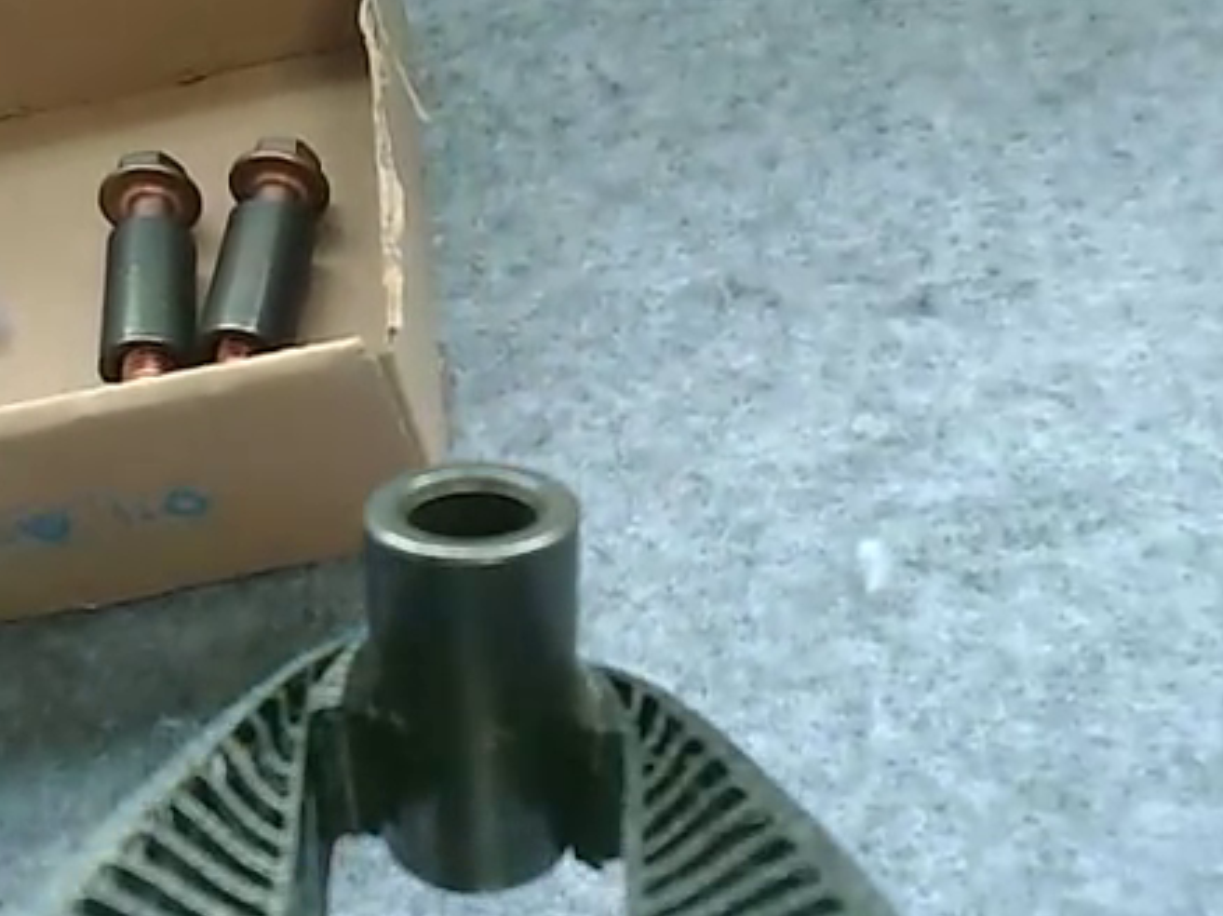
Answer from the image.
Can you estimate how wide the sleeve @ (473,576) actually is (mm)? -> Around 20mm
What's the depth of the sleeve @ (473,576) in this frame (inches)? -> Around 3.9in
